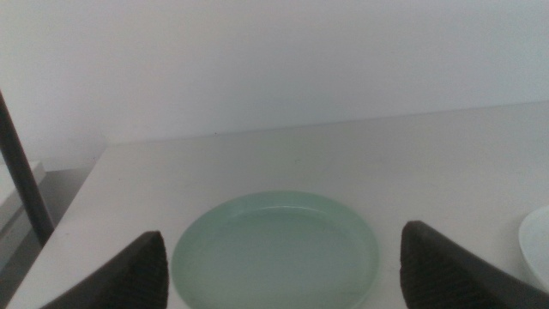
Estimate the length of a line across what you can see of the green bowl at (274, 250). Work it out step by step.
Actual span: about 18.5 cm
Edges: (175, 250), (377, 250)
Apparent span = 377 - 175 = 202 px
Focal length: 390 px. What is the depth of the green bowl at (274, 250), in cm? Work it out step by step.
Distance from the camera = focal length * actual span / apparent span = 390 * 18.5 / 202 = 35.7 cm
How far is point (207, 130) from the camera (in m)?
0.653
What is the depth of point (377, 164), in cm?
52.9
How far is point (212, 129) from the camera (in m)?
0.653
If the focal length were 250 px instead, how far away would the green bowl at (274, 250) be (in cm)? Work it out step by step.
Distance from the camera = focal length * actual span / apparent span = 250 * 18.5 / 202 = 22.9 cm
